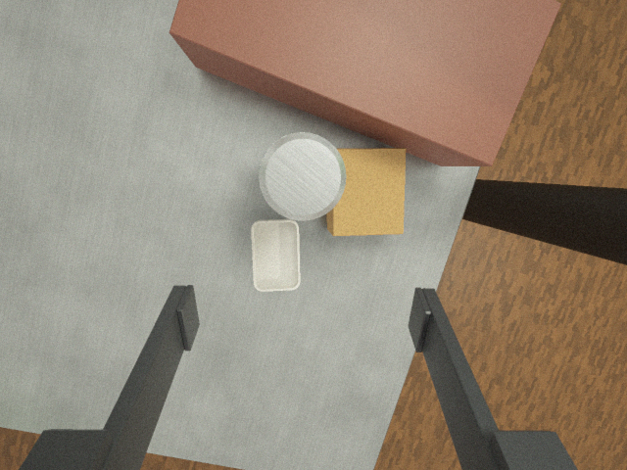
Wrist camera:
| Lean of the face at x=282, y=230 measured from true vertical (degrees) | 90 |
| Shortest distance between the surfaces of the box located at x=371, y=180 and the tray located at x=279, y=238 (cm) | 2.8 |
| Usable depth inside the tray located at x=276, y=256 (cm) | 0.8 |
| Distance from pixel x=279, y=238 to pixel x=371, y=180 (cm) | 10.3 |
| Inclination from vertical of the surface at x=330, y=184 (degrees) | 90 |
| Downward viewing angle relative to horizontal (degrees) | 78 |
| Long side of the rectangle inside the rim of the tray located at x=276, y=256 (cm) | 6.4 |
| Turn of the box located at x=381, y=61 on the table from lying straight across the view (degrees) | 21 |
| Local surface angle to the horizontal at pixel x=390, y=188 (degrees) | 0 |
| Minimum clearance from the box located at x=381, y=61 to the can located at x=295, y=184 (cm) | 3.0 |
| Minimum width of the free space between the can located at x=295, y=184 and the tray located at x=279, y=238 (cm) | 1.6 |
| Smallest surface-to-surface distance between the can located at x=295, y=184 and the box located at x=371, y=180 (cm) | 0.6 |
